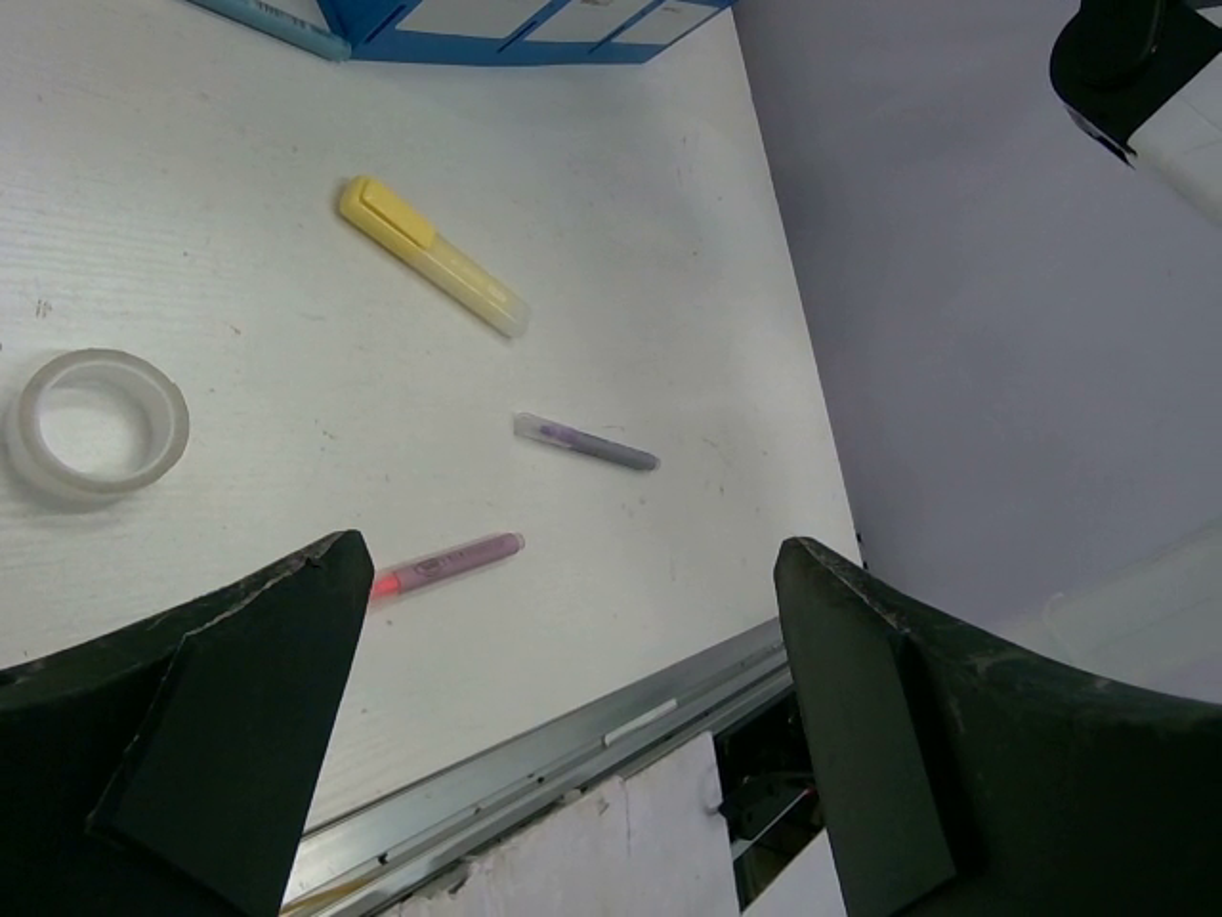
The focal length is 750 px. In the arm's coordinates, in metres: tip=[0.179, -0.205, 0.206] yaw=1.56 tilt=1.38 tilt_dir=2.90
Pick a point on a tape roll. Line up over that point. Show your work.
Tape roll: pixel (138, 381)
Where the gripper would land: (167, 640)
Gap right in the picture ~ -0.034 m
Gap up in the picture ~ 0.086 m
Picture right, in the arm's axes = (cos(yaw), sin(yaw)) = (cos(1.56), sin(1.56)) = (0.011, 1.000)
Picture up, in the arm's axes = (-sin(yaw), cos(yaw)) = (-1.000, 0.011)
Move = gap right * picture right + gap up * picture up = -0.034 * (0.011, 1.000) + 0.086 * (-1.000, 0.011) = (-0.086, -0.033) m
Target = tip + move = (0.179, -0.205) + (-0.086, -0.033) = (0.093, -0.238) m
Distance to move = sqrt((-0.086)**2 + (-0.033)**2) = 0.092 m
Lined up to begin with (within 0.02 m)? 0.092 >= 0.02, so no
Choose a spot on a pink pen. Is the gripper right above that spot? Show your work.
Pink pen: pixel (434, 568)
Where the gripper would land: (167, 640)
Gap right in the picture ~ 0.108 m
Gap up in the picture ~ 0.046 m
Picture right, in the arm's axes = (cos(yaw), sin(yaw)) = (cos(1.56), sin(1.56)) = (0.011, 1.000)
Picture up, in the arm's axes = (-sin(yaw), cos(yaw)) = (-1.000, 0.011)
Move = gap right * picture right + gap up * picture up = 0.108 * (0.011, 1.000) + 0.046 * (-1.000, 0.011) = (-0.045, 0.109) m
Target = tip + move = (0.179, -0.205) + (-0.045, 0.109) = (0.134, -0.096) m
Distance to move = sqrt((-0.045)**2 + 0.109**2) = 0.118 m
Lined up (within 0.02 m)? 0.118 >= 0.02, so no
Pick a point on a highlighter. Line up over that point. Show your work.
Highlighter: pixel (371, 205)
Where the gripper would land: (167, 640)
Gap right in the picture ~ 0.039 m
Gap up in the picture ~ 0.205 m
Picture right, in the arm's axes = (cos(yaw), sin(yaw)) = (cos(1.56), sin(1.56)) = (0.011, 1.000)
Picture up, in the arm's axes = (-sin(yaw), cos(yaw)) = (-1.000, 0.011)
Move = gap right * picture right + gap up * picture up = 0.039 * (0.011, 1.000) + 0.205 * (-1.000, 0.011) = (-0.205, 0.041) m
Target = tip + move = (0.179, -0.205) + (-0.205, 0.041) = (-0.026, -0.164) m
Distance to move = sqrt((-0.205)**2 + 0.041**2) = 0.209 m
Lined up to begin with (within 0.02 m)? 0.209 >= 0.02, so no
